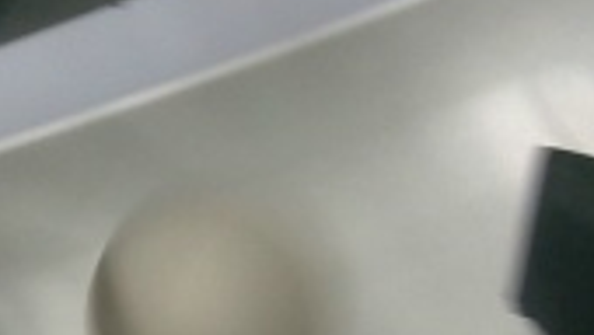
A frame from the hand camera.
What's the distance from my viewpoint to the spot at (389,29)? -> Maybe 21.1 cm.
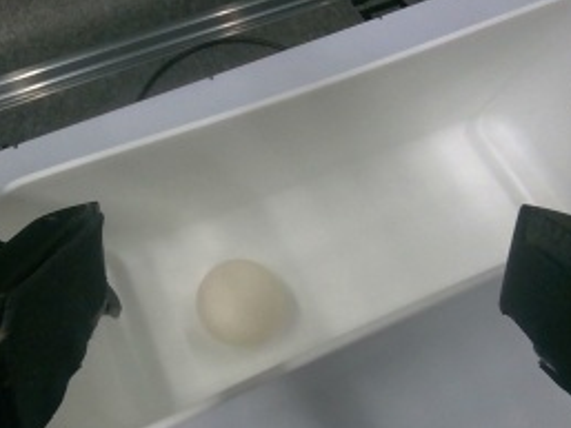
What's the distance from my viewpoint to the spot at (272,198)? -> Maybe 27.1 cm.
